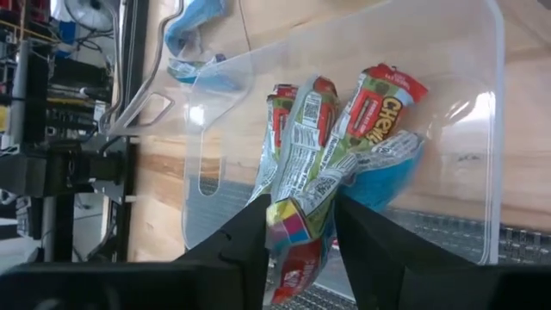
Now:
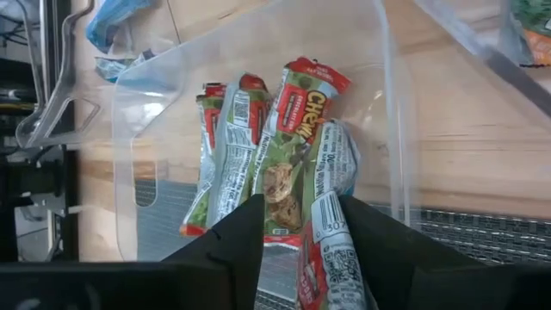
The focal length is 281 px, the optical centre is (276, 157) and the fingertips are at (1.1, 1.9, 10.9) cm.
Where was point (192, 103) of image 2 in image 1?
[258, 104]
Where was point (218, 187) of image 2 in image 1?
[278, 184]
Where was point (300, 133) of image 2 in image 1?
[370, 137]
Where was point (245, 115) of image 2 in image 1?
[315, 116]
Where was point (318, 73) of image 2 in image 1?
[396, 80]
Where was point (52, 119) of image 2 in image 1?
[133, 110]
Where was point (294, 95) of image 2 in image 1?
[368, 100]
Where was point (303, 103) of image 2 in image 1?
[377, 109]
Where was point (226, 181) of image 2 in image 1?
[288, 179]
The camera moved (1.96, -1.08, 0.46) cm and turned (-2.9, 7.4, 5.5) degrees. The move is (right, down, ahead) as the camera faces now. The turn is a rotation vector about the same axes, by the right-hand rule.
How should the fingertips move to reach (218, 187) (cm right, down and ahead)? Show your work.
Same point in image 1: (278, 184)
Lens distortion: small
Corrected for the turn = (278, 184) rotated by (2.9, -7.4, -5.5) degrees = (244, 171)
Shift in x = 244 − 218 = 26 px
Pixels from centre = 244 − 276 = -32 px
Depth = (focal length × move right − pixels from centre × move ahead) ÷ shift = (281 × 1.96 − (-32) × 0.46) ÷ 26 = (550.76 − (-14.72)) ÷ 26 = 565.48 ÷ 26 = 21.7 cm
Right of the camera = (x − centre x) × depth ÷ focal length = (218 − 276) × 21.7 ÷ 281 = -4.5 cm
Down from the camera = (y − centre y) × depth ÷ focal length = (187 − 157) × 21.7 ÷ 281 = 2.3 cm
From the fingertips = (right, down, depth) − fingertips = (-4.5, 2.3, 21.7) − (1.1, 1.9, 10.9) = (-5.6, 0.4, 10.8) cm
Between the fingers? no
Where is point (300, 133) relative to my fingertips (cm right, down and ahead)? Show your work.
Same point in image 1: (370, 137)
Lens distortion: small
Corrected for the turn = (370, 137) rotated by (2.9, -7.4, -5.5) degrees = (329, 117)
Shift in x = 329 − 300 = 29 px
Pixels from centre = 329 − 276 = 53 px
Depth = (focal length × move right − pixels from centre × move ahead) ÷ shift = (281 × 1.96 − 53 × 0.46) ÷ 29 = (550.76 − 24.38) ÷ 29 = 526.38 ÷ 29 = 18.2 cm
Right of the camera = (x − centre x) × depth ÷ focal length = (300 − 276) × 18.2 ÷ 281 = 1.6 cm
Down from the camera = (y − centre y) × depth ÷ focal length = (133 − 157) × 18.2 ÷ 281 = -1.6 cm
From the fingertips = (right, down, depth) − fingertips = (1.6, -1.6, 18.2) − (1.1, 1.9, 10.9) = (0.5, -3.5, 7.3) cm
Between the fingers? no
